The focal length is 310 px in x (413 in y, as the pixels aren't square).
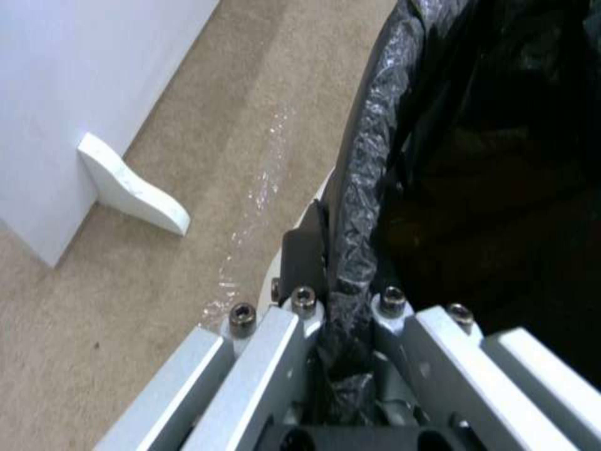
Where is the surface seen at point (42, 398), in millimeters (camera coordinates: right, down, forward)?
(-323, 163, 383)

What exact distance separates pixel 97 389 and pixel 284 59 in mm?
575

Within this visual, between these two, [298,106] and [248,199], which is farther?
[298,106]

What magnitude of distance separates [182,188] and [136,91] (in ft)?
0.44

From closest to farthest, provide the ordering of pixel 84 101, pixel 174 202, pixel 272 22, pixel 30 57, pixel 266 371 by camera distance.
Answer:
pixel 266 371, pixel 30 57, pixel 84 101, pixel 174 202, pixel 272 22

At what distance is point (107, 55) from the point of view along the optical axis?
16.32 inches

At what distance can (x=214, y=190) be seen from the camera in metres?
0.53

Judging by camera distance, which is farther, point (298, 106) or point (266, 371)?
point (298, 106)

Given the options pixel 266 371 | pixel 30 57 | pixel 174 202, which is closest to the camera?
pixel 266 371

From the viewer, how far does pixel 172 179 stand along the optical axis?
1.726 ft

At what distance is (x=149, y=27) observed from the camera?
1.593 ft

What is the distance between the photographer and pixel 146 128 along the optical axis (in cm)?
55.2

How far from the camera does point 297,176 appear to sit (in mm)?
579

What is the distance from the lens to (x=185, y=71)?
2.026ft

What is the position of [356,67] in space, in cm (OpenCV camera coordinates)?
(13.6, -28.2, 72.9)

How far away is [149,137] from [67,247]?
0.19 m

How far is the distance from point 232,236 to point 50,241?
24.3 centimetres

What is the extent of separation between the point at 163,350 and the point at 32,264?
214 mm

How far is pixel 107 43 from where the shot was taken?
40.8 cm

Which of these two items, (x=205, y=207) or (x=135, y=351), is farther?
(x=205, y=207)

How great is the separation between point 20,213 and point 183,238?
0.20 meters

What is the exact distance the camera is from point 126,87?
46.7 cm

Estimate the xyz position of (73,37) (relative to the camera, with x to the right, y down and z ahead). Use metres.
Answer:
(-0.265, -0.165, 0.356)
